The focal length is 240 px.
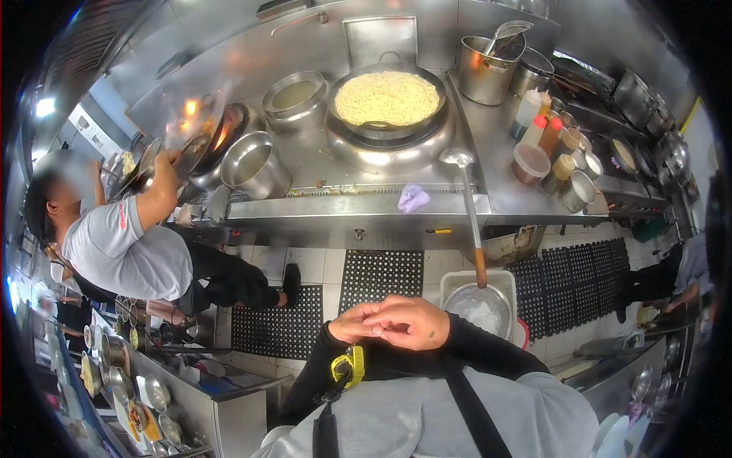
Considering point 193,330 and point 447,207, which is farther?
point 193,330

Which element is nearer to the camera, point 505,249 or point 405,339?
point 405,339

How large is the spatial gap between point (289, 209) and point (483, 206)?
26.56 inches

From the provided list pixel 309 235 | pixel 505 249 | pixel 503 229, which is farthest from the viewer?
pixel 309 235

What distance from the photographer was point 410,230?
1468 mm

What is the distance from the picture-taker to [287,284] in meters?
1.475

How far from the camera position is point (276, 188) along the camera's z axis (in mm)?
840

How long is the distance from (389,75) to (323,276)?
121.1 cm

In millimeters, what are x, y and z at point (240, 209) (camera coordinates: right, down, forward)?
(-504, -82, 847)

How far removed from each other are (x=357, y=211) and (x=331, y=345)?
0.469m

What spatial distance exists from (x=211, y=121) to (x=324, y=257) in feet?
3.624

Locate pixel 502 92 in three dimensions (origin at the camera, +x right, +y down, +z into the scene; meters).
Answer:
(0.606, -0.609, 0.778)

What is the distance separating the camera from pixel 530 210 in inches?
26.38

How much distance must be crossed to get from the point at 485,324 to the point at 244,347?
1515mm

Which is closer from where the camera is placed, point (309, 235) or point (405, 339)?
point (405, 339)

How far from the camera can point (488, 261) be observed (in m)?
1.024

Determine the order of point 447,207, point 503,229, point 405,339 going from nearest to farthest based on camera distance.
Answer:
point 405,339 < point 447,207 < point 503,229

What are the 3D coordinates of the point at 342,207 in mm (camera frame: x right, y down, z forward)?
(-77, -73, 777)

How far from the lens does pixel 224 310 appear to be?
144.9cm

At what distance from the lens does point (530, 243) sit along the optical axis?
90.7 centimetres

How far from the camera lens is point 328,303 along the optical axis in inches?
55.05

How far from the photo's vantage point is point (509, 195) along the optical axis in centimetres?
69.2

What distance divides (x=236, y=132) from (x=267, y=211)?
49.2 centimetres
